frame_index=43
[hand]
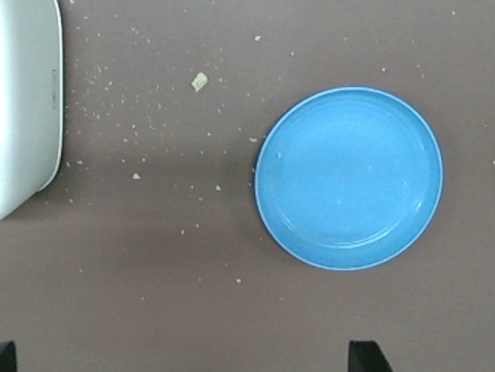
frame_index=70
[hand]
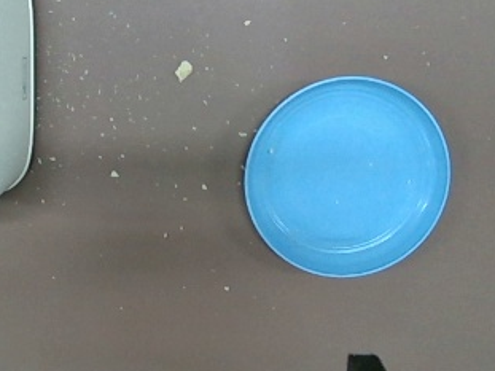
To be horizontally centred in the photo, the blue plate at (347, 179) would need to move left.
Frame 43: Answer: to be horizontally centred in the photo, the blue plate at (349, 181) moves left.
